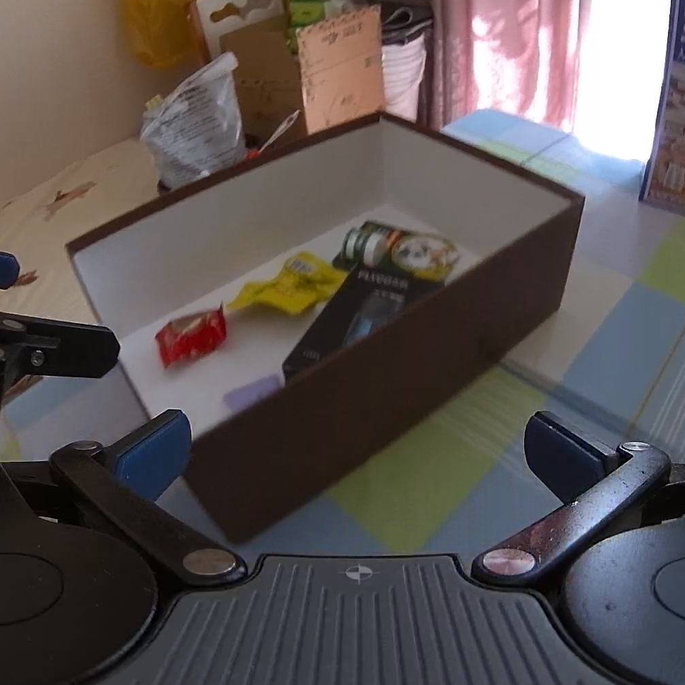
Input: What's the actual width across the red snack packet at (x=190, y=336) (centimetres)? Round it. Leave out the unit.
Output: 4
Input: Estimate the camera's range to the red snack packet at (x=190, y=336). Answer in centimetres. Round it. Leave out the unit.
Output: 40
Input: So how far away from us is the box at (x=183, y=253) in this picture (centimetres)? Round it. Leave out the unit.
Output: 44
